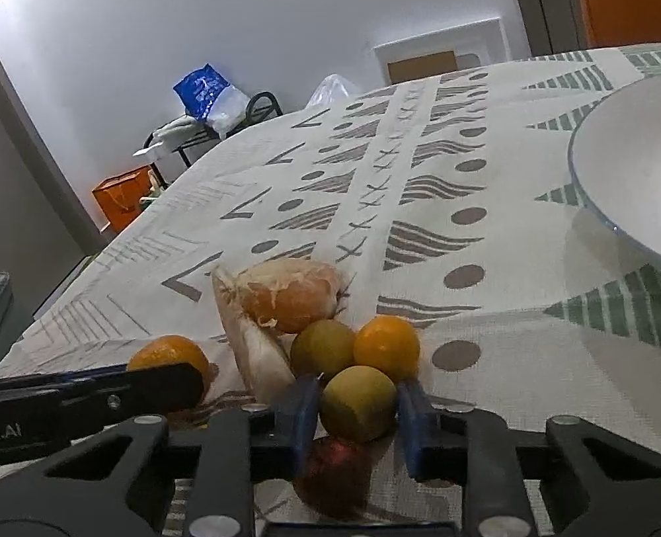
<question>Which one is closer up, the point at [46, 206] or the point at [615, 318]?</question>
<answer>the point at [615, 318]</answer>
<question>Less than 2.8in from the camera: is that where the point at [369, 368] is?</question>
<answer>nope</answer>
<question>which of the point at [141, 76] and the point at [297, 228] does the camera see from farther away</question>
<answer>the point at [141, 76]</answer>
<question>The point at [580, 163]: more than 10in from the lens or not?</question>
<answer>nope</answer>
